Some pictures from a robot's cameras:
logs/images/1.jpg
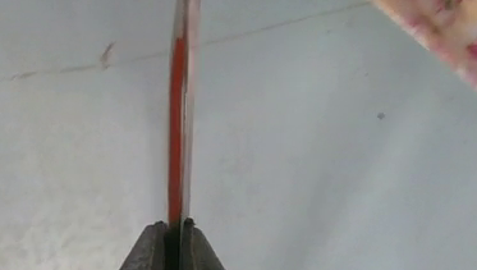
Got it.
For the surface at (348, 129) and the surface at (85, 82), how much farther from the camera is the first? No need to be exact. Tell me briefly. Something like 3 cm.
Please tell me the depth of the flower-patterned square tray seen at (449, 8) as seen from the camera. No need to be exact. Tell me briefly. 17 cm, roughly.
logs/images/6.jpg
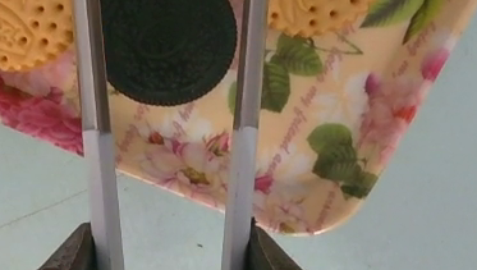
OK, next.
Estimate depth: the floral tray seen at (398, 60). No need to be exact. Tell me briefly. Estimated at 19 cm.
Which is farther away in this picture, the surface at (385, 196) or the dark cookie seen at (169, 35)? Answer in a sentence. The surface at (385, 196) lies farther out.
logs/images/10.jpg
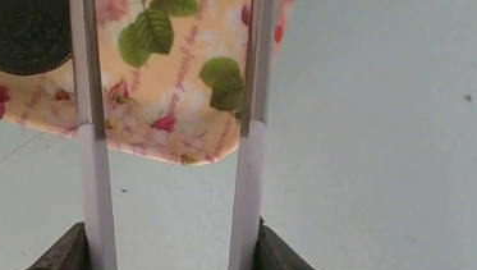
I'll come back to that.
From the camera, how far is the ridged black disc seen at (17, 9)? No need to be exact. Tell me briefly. Roughly 19 cm.
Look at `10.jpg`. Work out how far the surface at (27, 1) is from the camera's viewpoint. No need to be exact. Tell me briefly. Estimated at 19 cm.
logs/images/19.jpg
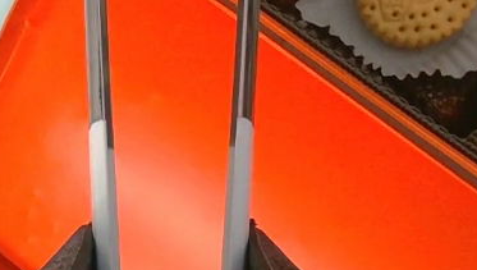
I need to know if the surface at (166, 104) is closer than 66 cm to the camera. yep
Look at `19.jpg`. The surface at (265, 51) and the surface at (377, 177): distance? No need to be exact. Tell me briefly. About 8 cm.
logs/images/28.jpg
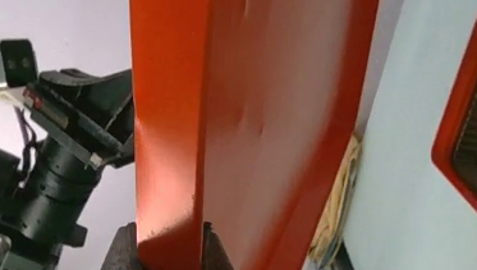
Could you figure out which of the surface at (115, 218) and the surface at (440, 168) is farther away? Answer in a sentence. The surface at (115, 218) is farther.
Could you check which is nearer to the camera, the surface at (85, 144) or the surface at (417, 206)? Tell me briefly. the surface at (85, 144)
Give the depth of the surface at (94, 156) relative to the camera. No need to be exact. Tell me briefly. Around 42 cm.
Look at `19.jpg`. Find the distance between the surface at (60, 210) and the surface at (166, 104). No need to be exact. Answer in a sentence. I get 9 cm.
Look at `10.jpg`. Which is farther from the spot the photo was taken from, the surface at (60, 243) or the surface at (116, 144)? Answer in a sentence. I think the surface at (116, 144).
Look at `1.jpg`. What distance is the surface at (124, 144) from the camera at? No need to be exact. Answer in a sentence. Its depth is about 17 cm.
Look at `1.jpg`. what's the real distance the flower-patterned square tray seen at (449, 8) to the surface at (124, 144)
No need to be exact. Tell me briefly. roughly 11 cm
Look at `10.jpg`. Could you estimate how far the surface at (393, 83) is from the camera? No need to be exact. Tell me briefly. Close to 22 cm.
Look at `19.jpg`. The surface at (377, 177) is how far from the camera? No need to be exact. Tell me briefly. 26 cm, roughly.
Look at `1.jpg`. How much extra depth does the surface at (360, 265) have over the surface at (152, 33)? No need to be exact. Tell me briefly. Roughly 6 cm farther from the camera.
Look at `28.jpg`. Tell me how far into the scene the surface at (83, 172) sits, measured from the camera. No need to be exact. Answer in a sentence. Its depth is about 45 cm.
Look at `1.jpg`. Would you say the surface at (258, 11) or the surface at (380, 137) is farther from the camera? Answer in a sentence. The surface at (380, 137) is the farther one.
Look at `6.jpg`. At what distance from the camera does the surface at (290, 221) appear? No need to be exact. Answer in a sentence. That's 19 cm.
